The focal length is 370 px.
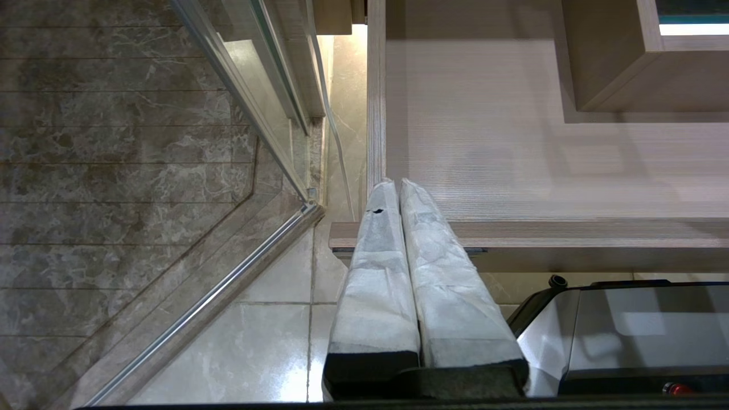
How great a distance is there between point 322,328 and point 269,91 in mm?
394

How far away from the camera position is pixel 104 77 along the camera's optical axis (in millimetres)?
755

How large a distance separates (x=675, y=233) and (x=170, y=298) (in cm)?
65.8

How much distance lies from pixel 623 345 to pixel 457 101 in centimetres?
33.0

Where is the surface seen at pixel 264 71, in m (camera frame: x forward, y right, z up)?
(0.422, -0.112, 0.158)

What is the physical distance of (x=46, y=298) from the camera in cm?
64.3

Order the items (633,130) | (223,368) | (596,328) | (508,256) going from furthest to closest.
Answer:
(223,368)
(633,130)
(596,328)
(508,256)

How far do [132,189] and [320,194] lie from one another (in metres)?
0.349

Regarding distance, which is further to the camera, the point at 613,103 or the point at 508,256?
the point at 613,103

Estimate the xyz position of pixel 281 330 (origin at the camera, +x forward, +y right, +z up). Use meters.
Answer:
(0.630, -0.138, -0.205)

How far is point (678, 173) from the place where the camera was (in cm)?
42.7

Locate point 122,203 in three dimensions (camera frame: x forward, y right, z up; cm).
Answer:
(67.4, -43.8, 1.3)

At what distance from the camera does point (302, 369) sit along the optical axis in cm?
61.4

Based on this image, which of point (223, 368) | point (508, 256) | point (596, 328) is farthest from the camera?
point (223, 368)

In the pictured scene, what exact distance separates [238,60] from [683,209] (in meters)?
0.498

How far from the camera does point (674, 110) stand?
0.441 m

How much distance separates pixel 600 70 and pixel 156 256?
0.706 metres

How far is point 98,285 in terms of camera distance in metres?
0.639

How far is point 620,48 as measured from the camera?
0.368 m

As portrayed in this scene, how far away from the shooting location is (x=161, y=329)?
60.0 centimetres

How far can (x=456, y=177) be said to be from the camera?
1.410ft

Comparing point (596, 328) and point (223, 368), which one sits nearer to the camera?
point (596, 328)

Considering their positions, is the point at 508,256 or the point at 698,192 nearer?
the point at 508,256
